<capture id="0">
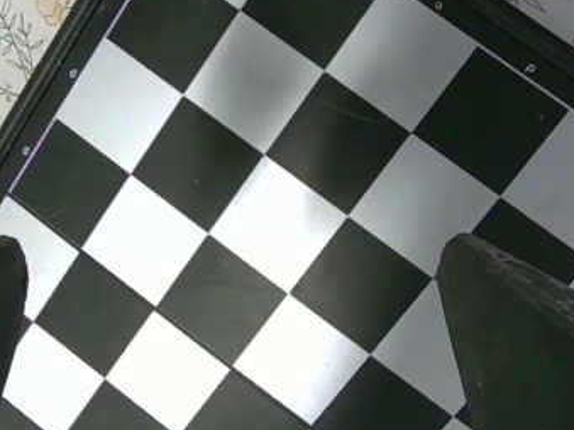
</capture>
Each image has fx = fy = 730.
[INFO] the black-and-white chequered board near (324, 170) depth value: 25.4 centimeters
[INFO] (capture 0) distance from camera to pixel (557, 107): 23.9 centimeters
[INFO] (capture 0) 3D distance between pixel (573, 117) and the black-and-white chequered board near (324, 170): 8.2 centimeters
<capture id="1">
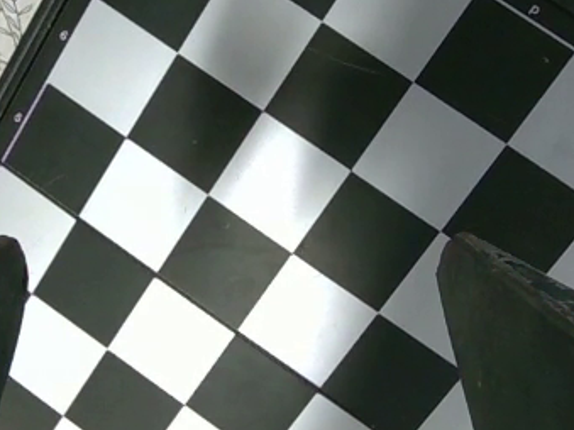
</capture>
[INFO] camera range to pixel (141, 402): 27.9 centimeters
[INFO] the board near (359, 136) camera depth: 24.5 centimeters
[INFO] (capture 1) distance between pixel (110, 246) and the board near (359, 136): 9.9 centimeters
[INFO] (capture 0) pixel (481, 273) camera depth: 12.9 centimeters
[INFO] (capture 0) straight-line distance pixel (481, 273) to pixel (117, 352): 18.6 centimeters
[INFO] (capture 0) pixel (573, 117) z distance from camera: 23.9 centimeters
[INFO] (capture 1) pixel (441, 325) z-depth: 25.7 centimeters
